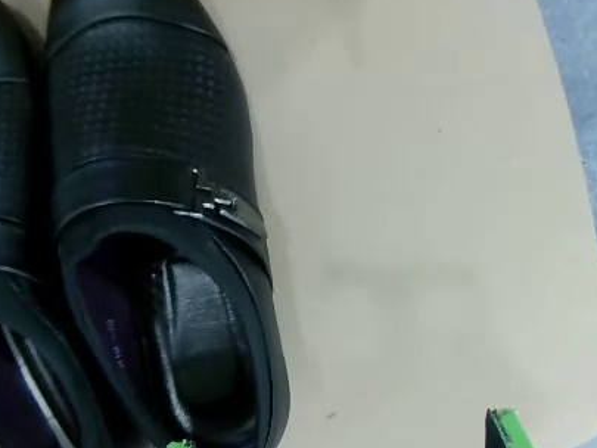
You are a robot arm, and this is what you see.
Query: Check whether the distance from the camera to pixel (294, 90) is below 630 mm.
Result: yes
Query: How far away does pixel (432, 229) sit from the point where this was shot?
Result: 262 mm
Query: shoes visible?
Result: yes
